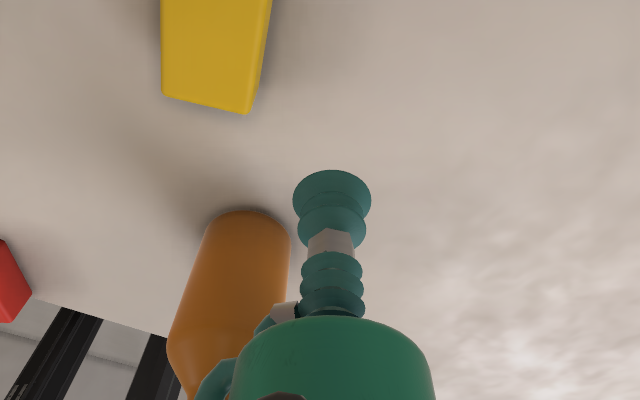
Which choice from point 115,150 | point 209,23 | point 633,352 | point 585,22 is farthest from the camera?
point 633,352

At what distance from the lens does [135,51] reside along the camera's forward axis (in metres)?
0.18

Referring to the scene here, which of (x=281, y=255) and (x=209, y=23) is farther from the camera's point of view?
(x=281, y=255)

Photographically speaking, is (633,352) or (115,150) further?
(633,352)

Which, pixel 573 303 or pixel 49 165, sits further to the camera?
pixel 573 303

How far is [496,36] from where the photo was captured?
0.567 feet

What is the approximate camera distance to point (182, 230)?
0.25m

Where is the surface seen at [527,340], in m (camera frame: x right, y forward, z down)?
(0.172, 0.327, 0.116)

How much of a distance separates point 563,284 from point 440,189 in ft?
0.44

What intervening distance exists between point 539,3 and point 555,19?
0.036 ft

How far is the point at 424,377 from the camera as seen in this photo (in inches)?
2.75

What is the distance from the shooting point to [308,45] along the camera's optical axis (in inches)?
6.98

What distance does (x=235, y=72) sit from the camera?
15.7 centimetres

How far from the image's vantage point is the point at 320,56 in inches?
7.10

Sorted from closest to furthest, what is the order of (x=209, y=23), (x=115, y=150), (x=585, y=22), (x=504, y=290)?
1. (x=209, y=23)
2. (x=585, y=22)
3. (x=115, y=150)
4. (x=504, y=290)

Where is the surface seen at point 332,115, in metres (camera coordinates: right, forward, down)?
(0.006, 0.199, -0.043)

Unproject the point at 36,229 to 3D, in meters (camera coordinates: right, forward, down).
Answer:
(-0.185, 0.257, 0.019)

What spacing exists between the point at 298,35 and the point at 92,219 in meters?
0.18

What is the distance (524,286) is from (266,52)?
23.7 cm

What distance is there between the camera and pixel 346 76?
186mm

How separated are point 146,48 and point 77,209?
4.81 inches

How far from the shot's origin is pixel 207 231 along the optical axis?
236mm
